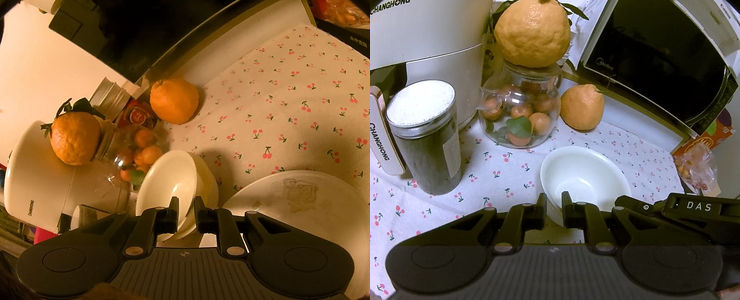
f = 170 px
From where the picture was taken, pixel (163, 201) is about 21.5 cm away.
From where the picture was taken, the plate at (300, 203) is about 12.7 cm away.
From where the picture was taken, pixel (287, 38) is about 24.0 cm away.
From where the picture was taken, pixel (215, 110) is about 29.8 cm away.
